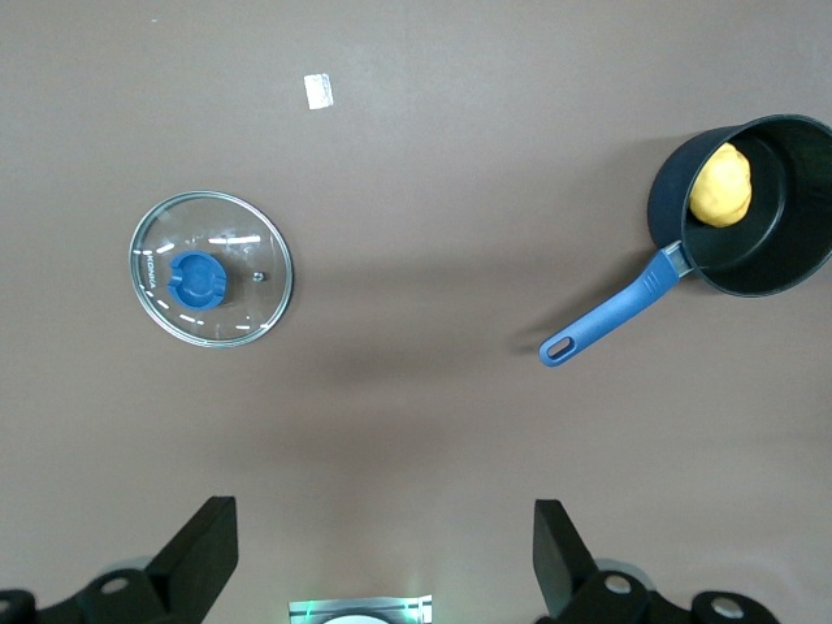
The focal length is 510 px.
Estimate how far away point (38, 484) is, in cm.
60.6
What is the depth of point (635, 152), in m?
0.53
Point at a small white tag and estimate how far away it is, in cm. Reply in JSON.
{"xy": [317, 89], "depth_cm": 49.1}
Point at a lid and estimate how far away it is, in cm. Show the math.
Position in the image: (209, 268)
Opposite edges: (130, 269), (291, 269)
Size in pixels = 291 - 130 = 161 px
True size ≈ 17.1 cm
Distance = focal length * true size / size in pixels = 510 * 17.1 / 161 = 54.2 cm
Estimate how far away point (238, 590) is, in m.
0.67
